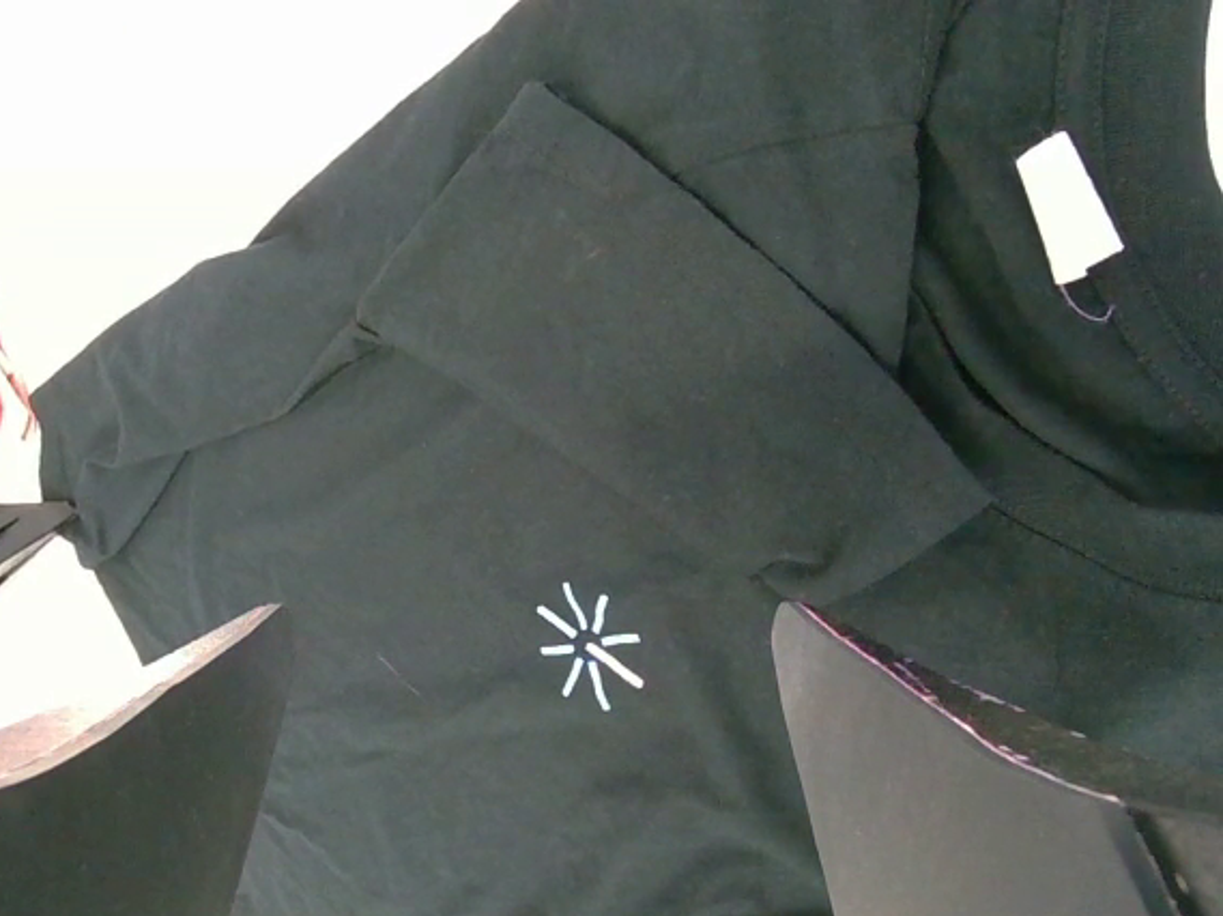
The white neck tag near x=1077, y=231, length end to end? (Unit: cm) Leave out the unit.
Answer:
3.0
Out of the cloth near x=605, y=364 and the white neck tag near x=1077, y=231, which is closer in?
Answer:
white neck tag
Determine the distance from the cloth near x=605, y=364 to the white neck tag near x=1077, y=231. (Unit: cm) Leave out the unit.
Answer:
14.6
